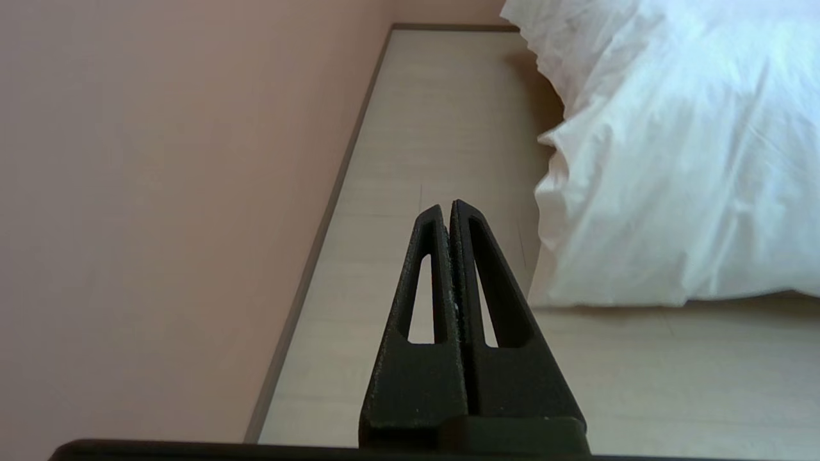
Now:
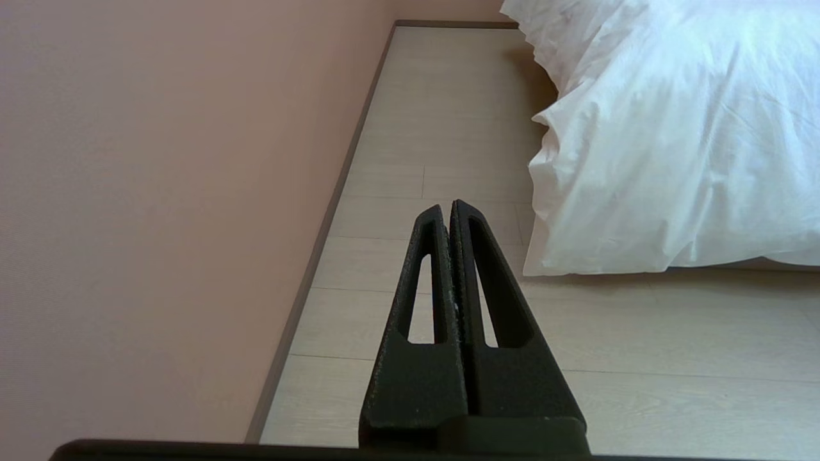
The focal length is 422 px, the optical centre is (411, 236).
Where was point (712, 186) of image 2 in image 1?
[737, 215]
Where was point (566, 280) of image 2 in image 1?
[573, 308]
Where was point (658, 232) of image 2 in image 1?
[677, 263]
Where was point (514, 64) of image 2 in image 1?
[514, 70]
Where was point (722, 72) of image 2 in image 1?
[751, 91]
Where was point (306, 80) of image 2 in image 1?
[293, 95]
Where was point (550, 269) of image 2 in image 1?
[557, 299]
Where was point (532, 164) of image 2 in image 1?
[538, 190]
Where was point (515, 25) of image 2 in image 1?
[516, 30]
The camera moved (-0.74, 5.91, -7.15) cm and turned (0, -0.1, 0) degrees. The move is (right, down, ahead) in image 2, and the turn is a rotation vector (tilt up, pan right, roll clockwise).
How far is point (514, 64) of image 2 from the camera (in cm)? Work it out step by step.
In image 1: (514, 70)
Lens distortion: small
Without the rotation = (514, 70) rotated by (0, 0.1, 0) degrees = (515, 70)
Disparity in y = 70 − 64 = 6 px, too small to triangulate
Depth by eye ≈ 220.1 cm
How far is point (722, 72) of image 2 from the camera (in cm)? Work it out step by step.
In image 1: (751, 91)
Lens distortion: small
Without the rotation = (751, 91) rotated by (0, 0.1, 0) degrees = (752, 91)
Disparity in x = 752 − 722 = 30 px
Pixels from centre = 752 − 411 = 341 px
Depth = (focal length × move right − pixels from centre × move ahead) ÷ disparity = (422 × (-0.74) − 341 × (-7.15)) ÷ 30 = (-312.28 − (-2438.15)) ÷ 30 = 2125.87 ÷ 30 = 70.9 cm
